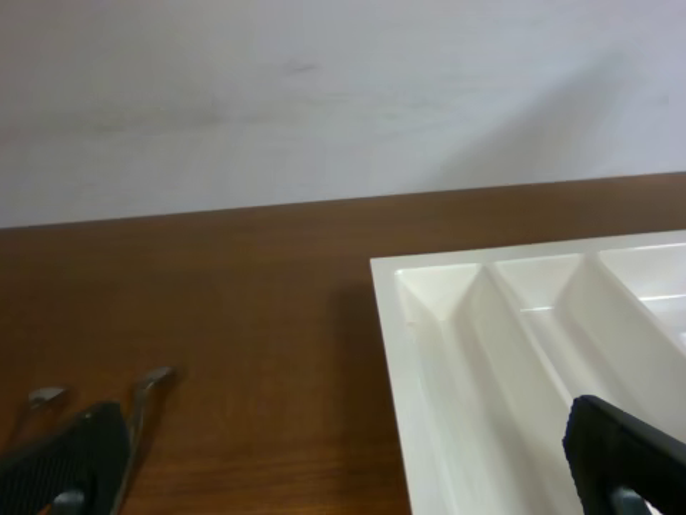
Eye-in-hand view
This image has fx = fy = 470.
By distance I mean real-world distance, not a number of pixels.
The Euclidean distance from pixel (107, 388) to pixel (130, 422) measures 4.7 centimeters.
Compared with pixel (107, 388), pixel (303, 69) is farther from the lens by 19.7 centimeters.
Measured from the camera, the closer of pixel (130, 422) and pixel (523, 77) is pixel (130, 422).
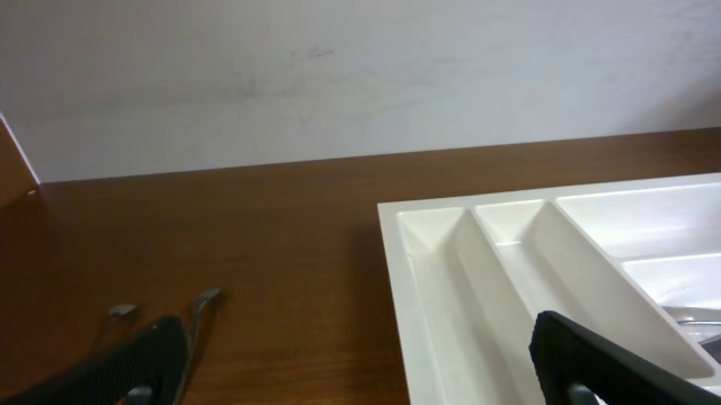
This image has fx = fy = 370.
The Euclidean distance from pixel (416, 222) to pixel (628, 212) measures 22.3 centimeters.
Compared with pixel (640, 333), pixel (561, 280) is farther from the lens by 8.6 centimeters.
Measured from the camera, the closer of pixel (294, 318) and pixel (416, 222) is pixel (294, 318).
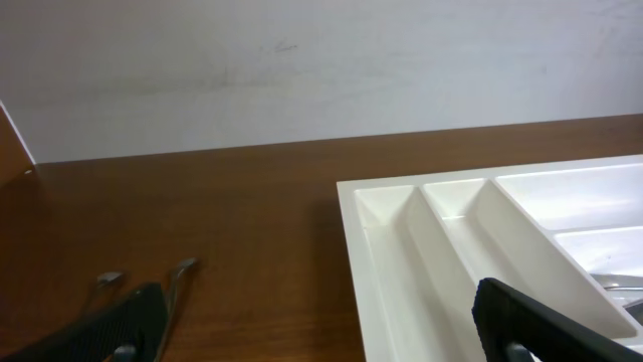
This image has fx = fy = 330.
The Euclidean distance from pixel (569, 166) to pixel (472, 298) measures 24.1 centimeters.
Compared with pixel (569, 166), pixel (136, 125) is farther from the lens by 22.2 centimeters.
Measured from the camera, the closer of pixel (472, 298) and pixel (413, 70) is pixel (472, 298).
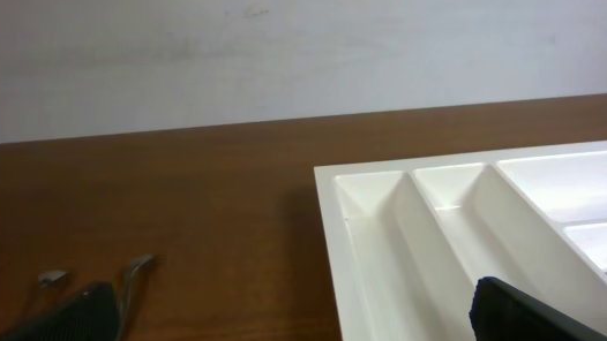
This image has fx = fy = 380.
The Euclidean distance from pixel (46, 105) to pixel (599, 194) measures 76.3 centimeters.
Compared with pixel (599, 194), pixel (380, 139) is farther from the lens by 14.5 centimeters.
